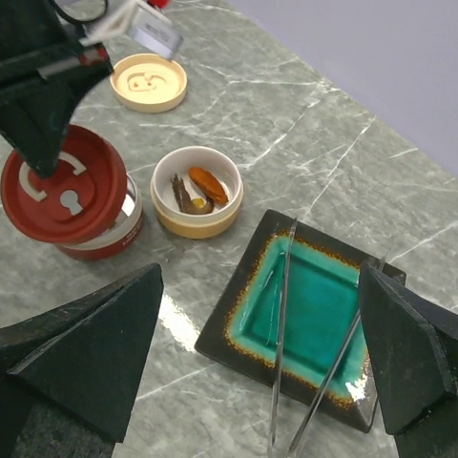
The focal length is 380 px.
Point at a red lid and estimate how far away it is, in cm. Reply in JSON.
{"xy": [70, 207], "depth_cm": 34.4}
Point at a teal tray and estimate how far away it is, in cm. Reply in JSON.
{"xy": [238, 338], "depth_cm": 42.3}
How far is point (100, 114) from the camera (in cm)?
56.4
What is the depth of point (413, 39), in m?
0.560
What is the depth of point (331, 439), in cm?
40.4
